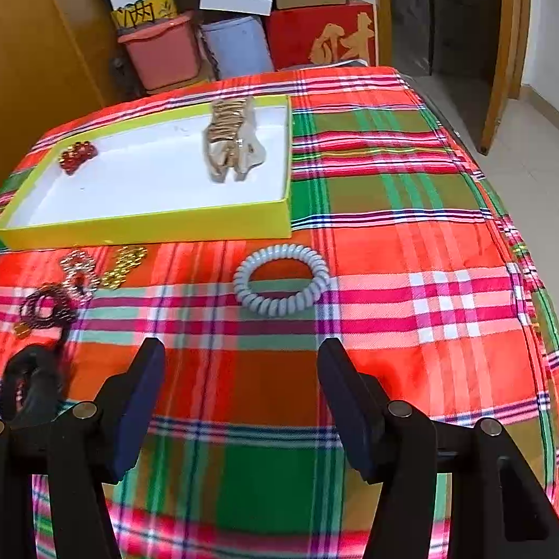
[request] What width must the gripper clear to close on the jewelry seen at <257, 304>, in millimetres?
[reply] It measures about 56 mm.
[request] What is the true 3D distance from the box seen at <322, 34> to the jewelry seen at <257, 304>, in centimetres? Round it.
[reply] I'd say 111 cm.
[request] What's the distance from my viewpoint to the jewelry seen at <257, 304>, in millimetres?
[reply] The camera is 179 mm from the jewelry seen at <257, 304>.
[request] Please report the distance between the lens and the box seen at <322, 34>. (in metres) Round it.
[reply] Roughly 0.89 m.
